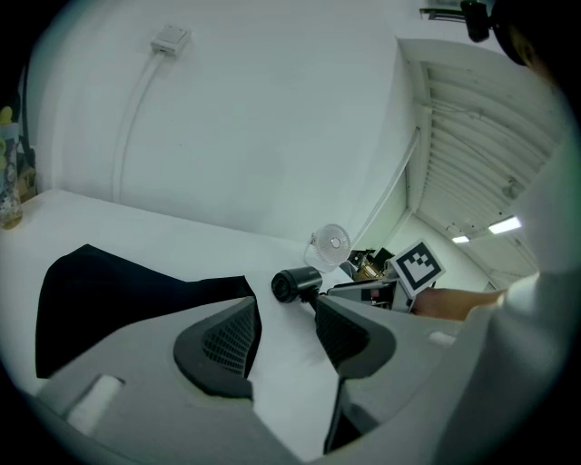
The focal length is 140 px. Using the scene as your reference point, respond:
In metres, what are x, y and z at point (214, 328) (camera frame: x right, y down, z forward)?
(-0.040, 0.054, 0.061)

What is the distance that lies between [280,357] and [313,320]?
0.127 meters

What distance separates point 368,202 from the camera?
4.189 feet

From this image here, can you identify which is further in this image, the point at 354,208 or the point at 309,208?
the point at 354,208

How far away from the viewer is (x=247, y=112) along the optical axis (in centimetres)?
36.6

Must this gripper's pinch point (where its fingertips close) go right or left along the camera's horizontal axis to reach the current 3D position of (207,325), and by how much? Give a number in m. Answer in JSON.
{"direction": "left", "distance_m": 0.052}

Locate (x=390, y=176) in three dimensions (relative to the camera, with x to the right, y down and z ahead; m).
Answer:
(1.194, -0.628, 1.312)

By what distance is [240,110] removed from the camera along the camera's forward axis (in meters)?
0.351

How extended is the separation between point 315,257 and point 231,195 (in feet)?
1.346

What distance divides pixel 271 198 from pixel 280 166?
151 millimetres

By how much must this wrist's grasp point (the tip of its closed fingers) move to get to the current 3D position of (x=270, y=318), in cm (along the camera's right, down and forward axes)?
(-4.2, 12.4, 13.9)

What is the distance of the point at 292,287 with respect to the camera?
0.270 m

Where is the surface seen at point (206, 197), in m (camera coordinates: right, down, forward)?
(-0.301, -0.123, 0.458)

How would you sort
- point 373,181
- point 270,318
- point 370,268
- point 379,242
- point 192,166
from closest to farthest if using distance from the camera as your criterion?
point 270,318
point 192,166
point 373,181
point 370,268
point 379,242

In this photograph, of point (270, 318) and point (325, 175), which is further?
point (325, 175)

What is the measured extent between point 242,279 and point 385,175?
161.9cm

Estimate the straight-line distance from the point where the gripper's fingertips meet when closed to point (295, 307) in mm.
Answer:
235

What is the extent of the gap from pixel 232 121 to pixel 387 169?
1.470 metres

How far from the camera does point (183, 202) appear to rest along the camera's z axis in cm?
41.8

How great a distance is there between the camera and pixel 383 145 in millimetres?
901

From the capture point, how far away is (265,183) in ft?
1.868

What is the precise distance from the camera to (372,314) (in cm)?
6.7

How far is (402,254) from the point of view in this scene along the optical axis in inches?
6.58

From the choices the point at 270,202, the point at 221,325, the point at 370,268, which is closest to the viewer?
the point at 221,325

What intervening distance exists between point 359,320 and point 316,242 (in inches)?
16.06

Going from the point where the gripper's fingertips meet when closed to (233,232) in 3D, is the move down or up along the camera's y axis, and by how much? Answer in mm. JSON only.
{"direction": "up", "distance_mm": 49}

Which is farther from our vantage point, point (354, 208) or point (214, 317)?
point (354, 208)
